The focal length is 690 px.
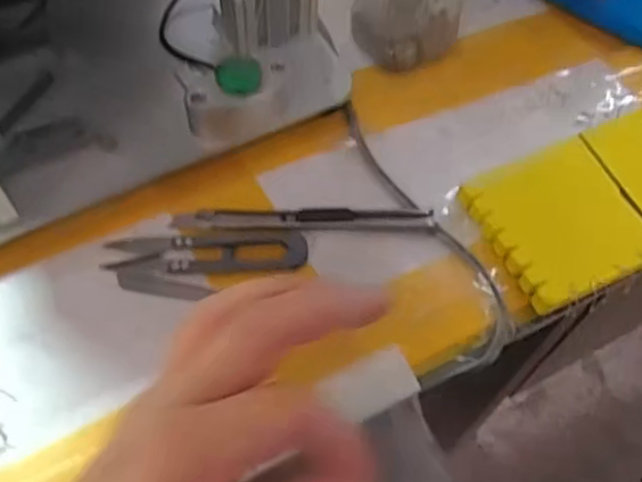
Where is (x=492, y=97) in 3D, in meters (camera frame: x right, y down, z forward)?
(0.103, -0.086, 0.413)

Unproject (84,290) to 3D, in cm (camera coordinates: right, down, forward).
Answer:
(-11.7, 2.4, 34.0)

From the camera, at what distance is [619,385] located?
1039mm

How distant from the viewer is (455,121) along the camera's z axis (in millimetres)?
400

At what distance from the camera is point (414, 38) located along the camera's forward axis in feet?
1.342

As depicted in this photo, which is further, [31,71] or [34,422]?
[31,71]

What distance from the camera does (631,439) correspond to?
1.010 metres

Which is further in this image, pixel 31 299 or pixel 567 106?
pixel 567 106

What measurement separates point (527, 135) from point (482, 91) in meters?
0.041

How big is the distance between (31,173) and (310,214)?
14.2 cm

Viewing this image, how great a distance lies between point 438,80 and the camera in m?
0.415

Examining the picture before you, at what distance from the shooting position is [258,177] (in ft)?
1.222

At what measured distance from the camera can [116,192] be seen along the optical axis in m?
0.361

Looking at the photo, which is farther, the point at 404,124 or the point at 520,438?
the point at 520,438

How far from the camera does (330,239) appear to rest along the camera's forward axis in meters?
0.352

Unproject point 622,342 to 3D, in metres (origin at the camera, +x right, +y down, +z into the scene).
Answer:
(0.466, 0.158, 1.066)

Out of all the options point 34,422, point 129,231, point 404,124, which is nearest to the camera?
point 34,422

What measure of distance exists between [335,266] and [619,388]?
849 mm

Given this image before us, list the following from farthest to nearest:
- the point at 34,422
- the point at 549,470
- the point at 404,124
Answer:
the point at 549,470 > the point at 404,124 > the point at 34,422

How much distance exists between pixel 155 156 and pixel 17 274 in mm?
92

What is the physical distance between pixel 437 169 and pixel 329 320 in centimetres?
18.9

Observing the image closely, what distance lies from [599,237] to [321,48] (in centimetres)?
18.4

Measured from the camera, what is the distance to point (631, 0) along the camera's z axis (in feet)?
1.441
